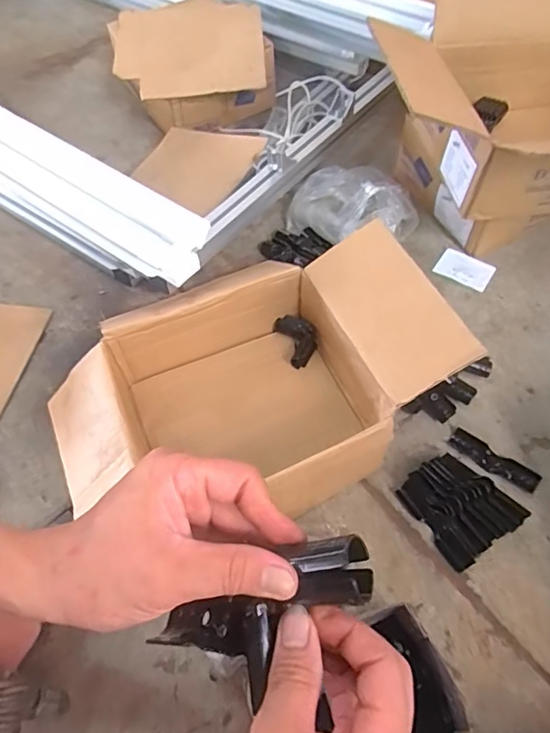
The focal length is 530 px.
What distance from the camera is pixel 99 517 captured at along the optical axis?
0.885 feet

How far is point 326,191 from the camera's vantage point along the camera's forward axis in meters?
1.018

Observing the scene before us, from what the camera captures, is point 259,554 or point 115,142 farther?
point 115,142

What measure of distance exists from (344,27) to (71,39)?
766 mm

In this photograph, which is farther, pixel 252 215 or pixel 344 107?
pixel 344 107

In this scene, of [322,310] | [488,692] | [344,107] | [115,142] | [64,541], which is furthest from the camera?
[115,142]

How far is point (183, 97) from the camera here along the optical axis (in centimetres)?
110.4

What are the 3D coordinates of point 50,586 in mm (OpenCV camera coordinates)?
(-109, 107, 259)

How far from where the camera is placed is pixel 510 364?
0.874 metres

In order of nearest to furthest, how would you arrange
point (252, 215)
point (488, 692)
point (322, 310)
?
point (488, 692) → point (322, 310) → point (252, 215)

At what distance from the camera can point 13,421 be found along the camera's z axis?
0.823 metres

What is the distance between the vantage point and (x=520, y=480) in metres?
0.760

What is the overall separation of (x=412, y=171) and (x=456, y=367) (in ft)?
1.893

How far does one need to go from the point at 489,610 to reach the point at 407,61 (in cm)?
87.6

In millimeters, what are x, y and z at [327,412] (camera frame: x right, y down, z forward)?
(82, 72, 826)

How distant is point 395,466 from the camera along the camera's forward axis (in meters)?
0.767

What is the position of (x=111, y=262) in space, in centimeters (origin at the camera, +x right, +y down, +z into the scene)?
(-26.3, -16.7, 85.2)

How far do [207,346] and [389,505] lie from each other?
0.369m

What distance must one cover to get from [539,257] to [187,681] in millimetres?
935

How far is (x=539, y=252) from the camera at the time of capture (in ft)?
3.393

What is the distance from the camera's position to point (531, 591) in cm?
68.6

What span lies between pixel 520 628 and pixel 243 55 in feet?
3.786

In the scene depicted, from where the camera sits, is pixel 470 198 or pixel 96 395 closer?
pixel 96 395
